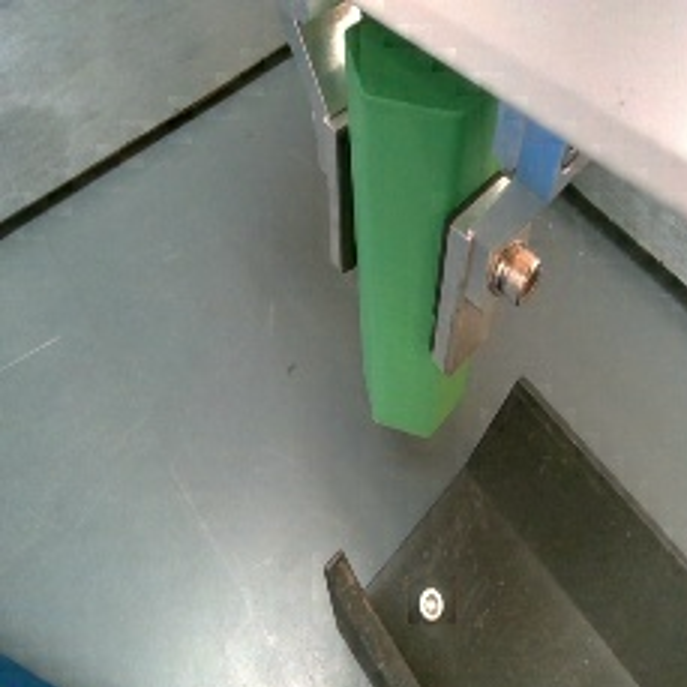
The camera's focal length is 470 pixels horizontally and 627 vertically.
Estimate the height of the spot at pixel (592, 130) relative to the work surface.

16.2 centimeters

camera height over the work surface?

20.5 centimeters

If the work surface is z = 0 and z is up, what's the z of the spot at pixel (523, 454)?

2.4 centimeters

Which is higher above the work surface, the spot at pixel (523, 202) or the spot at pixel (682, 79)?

the spot at pixel (682, 79)

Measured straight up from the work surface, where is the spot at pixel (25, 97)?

3.6 centimeters

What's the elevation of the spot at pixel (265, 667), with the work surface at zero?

0.0 centimeters

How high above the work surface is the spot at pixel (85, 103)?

2.6 centimeters

